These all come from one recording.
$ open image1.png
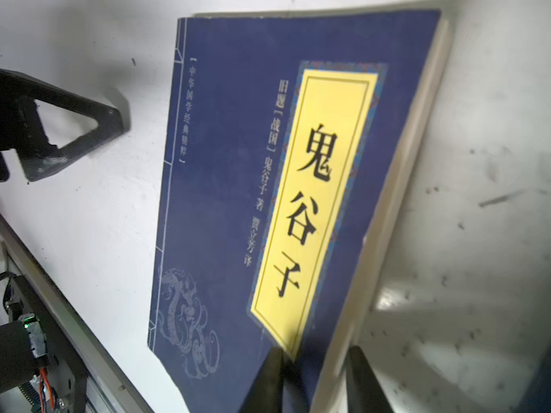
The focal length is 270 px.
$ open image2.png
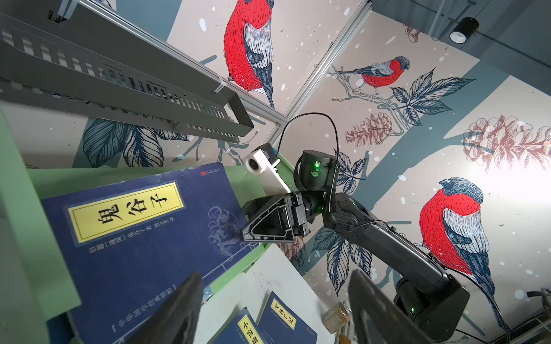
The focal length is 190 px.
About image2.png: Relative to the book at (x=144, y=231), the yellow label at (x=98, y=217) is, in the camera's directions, 2.9 centimetres left, 1.8 centimetres up and 2.1 centimetres back.
